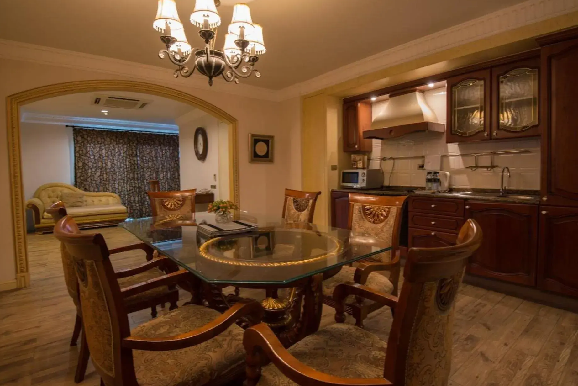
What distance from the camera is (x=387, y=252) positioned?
2.26 meters

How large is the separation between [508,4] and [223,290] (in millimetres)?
3432

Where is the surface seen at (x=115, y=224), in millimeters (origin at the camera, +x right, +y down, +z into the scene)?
(-3948, 706, 7042)

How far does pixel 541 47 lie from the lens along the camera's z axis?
2.49 m

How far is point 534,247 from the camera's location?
101 inches

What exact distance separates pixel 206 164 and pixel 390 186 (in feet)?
12.4

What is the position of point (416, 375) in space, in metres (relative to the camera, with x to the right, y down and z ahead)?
(0.33, 0.48, 0.80)

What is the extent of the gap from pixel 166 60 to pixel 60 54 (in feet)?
3.39

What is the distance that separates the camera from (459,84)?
10.6 feet

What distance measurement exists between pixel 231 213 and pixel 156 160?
23.0 ft

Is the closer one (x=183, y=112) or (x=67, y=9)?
(x=67, y=9)

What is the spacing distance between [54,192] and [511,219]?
8202 mm

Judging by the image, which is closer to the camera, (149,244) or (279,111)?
(149,244)

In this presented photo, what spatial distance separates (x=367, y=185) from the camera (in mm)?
4064

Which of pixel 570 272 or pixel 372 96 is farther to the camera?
pixel 372 96

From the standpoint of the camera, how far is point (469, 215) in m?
2.98

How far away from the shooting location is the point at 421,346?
0.79 metres

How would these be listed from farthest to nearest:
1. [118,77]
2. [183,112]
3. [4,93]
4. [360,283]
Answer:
[183,112], [118,77], [4,93], [360,283]

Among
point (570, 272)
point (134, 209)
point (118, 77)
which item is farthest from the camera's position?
point (134, 209)

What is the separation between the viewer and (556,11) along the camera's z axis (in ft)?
7.66

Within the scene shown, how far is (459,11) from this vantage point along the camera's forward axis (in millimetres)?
2557

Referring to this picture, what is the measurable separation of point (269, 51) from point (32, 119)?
21.4ft

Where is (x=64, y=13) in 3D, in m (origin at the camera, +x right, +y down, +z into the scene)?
(-1.83, -1.46, 2.52)
